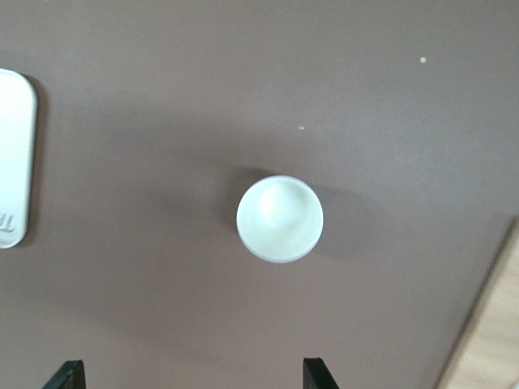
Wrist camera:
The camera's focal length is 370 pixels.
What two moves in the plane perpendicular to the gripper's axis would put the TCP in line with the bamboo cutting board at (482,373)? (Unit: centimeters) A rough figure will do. right 29, down 11
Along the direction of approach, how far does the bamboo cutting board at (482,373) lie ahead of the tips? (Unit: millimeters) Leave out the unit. 206
